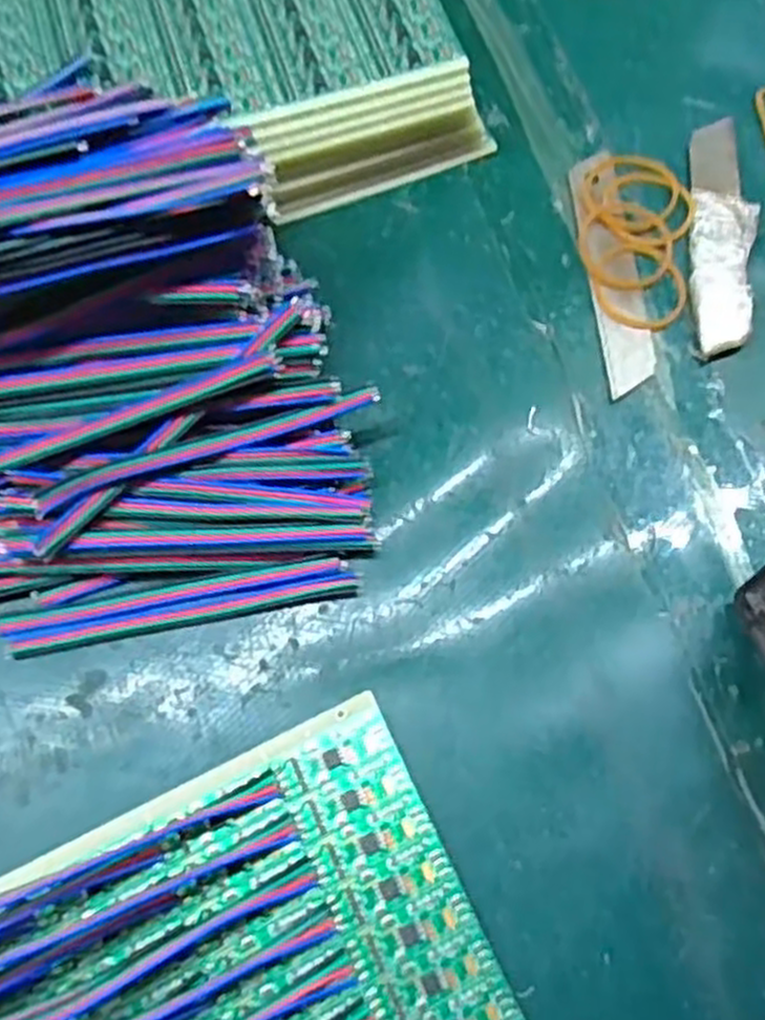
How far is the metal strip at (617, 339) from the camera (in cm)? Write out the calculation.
Opposite edges: (590, 157), (636, 388)
Actual span ≈ 8.1 cm
Span in pixels = √((636 - 590)² + (388 - 157)²) = 236 px
Focal length ≈ 830 px
Depth = focal length × actual span / span in pixels = 830 × 8.1 / 236 = 28.5 cm
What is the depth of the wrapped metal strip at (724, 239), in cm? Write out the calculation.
Opposite edges: (724, 118), (720, 356)
Actual span ≈ 8.3 cm
Span in pixels = √((724 - 720)² + (356 - 118)²) = 238 px
Depth = focal length × actual span / span in pixels = 830 × 8.3 / 238 = 28.9 cm
